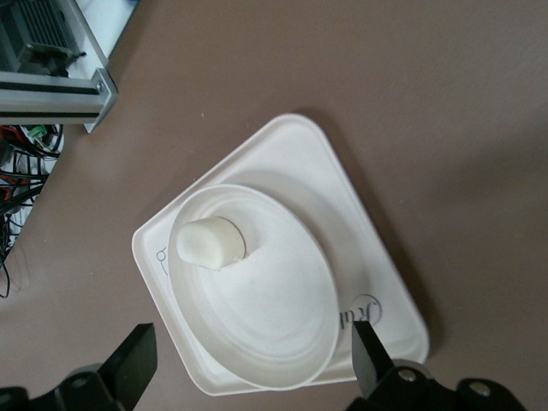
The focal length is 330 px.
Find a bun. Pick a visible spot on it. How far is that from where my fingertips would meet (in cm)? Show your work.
Where the fingertips would meet: at (254, 327), depth ≈ 16.4 cm
Bun: at (210, 243), depth ≈ 29.4 cm
Ahead = object depth - fingertip depth = 29.4 - 16.4 = 13.0 cm
Right of the fingertips ≈ -4.7 cm
Down from the fingertips ≈ -2.7 cm
Straight-line distance = √(ahead² + right² + down²) = √(13.0² + (-4.7)² + (-2.7)²) = 14.1 cm
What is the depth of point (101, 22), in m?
0.387
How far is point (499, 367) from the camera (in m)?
0.221
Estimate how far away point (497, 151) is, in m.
0.197
